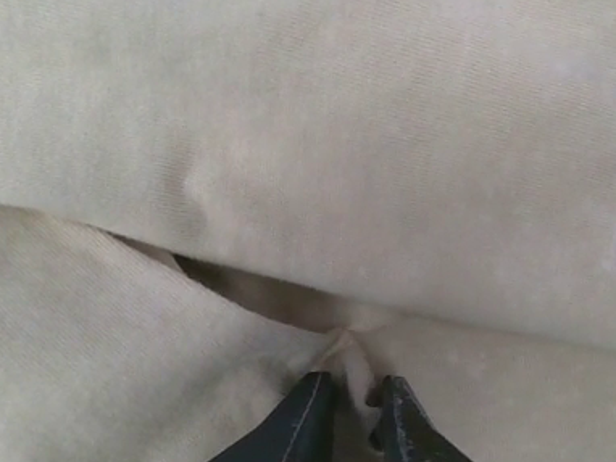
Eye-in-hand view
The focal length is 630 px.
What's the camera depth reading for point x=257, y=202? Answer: 13.2 centimeters from the camera.
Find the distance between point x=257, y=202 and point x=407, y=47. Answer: I get 4.3 centimeters.
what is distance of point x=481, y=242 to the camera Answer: Maybe 12.8 centimeters.
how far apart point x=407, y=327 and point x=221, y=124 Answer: About 6.0 centimeters, straight-line.
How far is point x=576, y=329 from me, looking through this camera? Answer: Estimated at 12.8 centimeters.
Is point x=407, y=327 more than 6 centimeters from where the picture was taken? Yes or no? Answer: Yes.
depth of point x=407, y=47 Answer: Somewhere near 12.5 centimeters.
